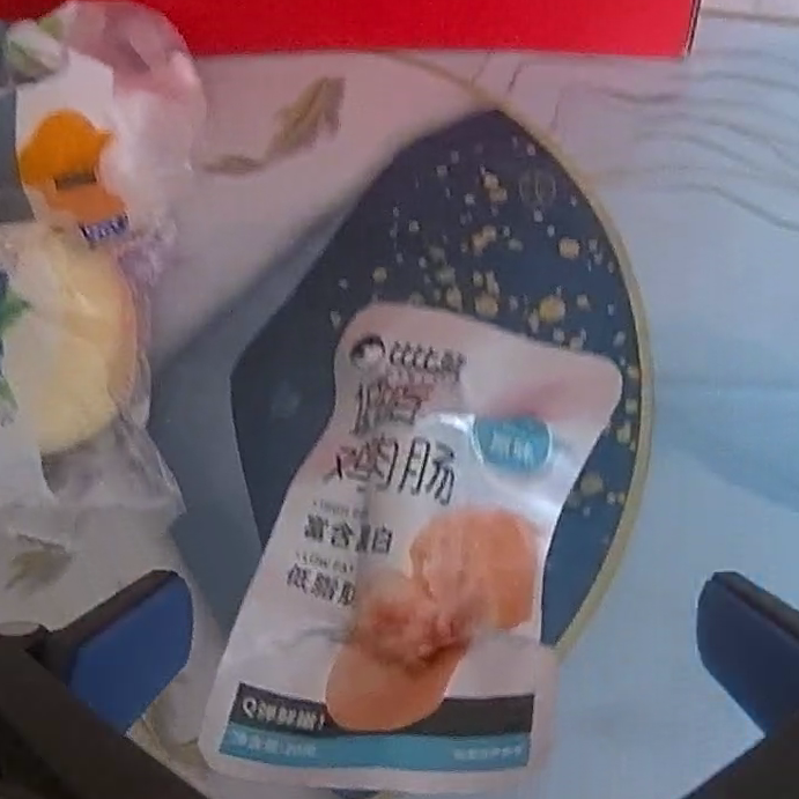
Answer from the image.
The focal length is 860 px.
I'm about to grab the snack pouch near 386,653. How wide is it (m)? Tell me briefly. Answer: Around 0.061 m across.
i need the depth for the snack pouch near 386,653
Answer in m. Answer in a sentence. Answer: The camera is 0.170 m from the snack pouch near 386,653.
